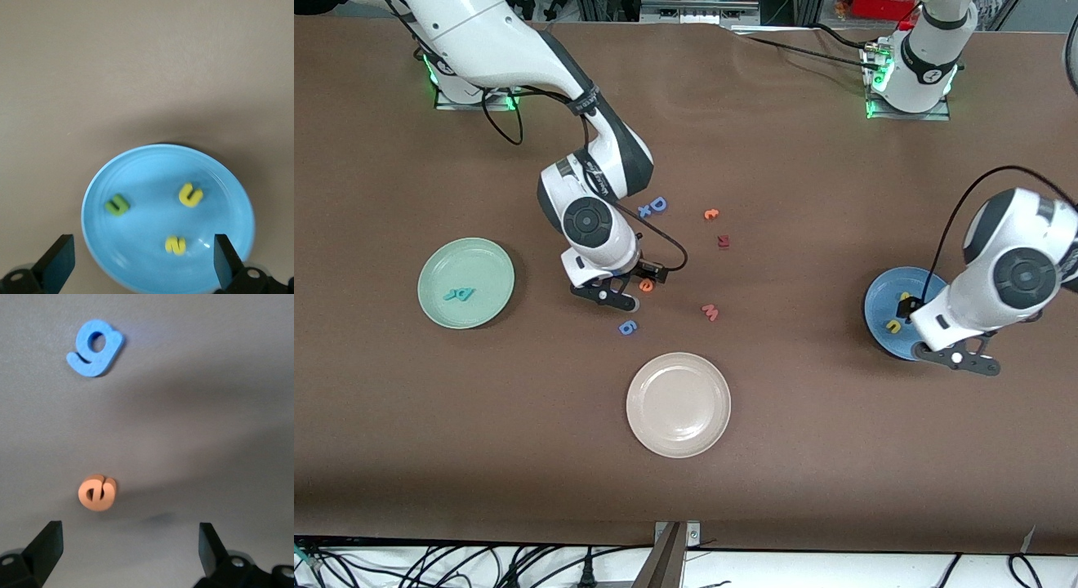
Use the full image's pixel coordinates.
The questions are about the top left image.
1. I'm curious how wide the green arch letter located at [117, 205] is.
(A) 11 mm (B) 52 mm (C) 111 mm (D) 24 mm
(D)
